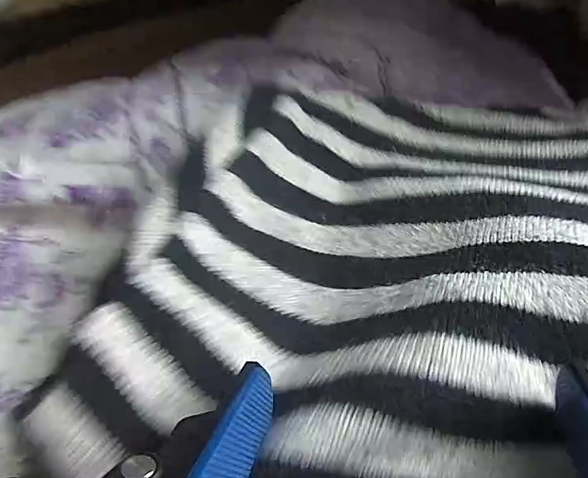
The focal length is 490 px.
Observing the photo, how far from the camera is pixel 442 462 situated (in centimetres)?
8.8

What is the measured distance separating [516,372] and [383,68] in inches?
9.28

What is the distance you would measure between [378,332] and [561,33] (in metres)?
0.317

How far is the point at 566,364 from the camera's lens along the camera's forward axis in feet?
0.298

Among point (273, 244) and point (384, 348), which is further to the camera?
point (273, 244)

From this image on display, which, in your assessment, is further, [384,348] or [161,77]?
[161,77]

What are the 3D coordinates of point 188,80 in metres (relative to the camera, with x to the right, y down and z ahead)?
(-0.074, -0.104, 0.315)

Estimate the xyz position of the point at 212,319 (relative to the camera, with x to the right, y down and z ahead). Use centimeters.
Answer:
(-2.2, 2.1, 12.9)

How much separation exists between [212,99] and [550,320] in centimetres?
23.9

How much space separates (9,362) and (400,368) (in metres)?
0.180

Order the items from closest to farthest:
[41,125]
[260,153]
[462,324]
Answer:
[462,324] < [260,153] < [41,125]

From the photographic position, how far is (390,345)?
0.115m

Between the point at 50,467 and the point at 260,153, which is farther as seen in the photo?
the point at 260,153

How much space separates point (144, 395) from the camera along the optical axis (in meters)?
0.107

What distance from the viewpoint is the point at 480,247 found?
138 mm

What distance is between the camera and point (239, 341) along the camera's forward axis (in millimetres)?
128

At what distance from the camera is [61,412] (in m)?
0.096

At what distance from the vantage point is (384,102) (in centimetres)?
23.4

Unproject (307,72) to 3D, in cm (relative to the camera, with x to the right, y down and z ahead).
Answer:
(0.6, -10.3, 29.7)

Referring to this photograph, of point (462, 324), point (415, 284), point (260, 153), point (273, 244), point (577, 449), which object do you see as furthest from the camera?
point (260, 153)

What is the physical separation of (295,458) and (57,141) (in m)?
0.265

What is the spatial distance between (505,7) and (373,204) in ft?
0.892

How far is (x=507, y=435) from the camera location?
0.089m
